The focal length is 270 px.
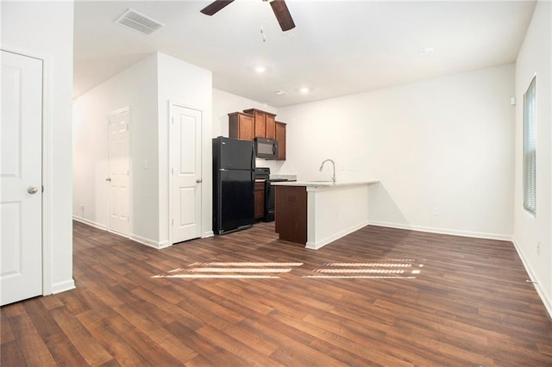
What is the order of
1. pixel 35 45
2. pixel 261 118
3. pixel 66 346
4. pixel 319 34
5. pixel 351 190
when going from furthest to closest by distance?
pixel 261 118 > pixel 351 190 > pixel 319 34 > pixel 35 45 > pixel 66 346

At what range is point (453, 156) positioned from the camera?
4590mm

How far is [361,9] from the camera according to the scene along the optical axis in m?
2.70

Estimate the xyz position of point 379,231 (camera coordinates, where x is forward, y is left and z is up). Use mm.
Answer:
(4891, -1904, -877)

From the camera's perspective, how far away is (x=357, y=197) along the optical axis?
5008mm

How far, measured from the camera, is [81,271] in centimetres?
286

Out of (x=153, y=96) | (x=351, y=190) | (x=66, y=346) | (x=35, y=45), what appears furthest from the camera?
(x=351, y=190)

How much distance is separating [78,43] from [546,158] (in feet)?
17.2

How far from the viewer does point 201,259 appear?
3256mm

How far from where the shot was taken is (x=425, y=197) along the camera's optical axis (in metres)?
4.88

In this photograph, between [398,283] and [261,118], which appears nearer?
[398,283]

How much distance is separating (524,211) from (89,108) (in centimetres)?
732

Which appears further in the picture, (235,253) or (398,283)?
(235,253)

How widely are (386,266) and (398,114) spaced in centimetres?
329

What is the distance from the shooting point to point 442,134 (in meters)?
4.68

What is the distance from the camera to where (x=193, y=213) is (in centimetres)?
423

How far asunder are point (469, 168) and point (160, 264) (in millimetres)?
4910

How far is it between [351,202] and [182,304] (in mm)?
3411

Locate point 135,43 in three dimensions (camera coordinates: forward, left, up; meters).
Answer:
(3.46, 1.82, 1.82)

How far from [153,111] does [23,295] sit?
2.56 meters

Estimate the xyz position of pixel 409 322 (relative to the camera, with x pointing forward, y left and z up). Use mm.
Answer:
(1880, -938, -981)

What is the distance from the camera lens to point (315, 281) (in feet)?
8.57

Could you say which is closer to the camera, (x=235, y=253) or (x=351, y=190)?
(x=235, y=253)
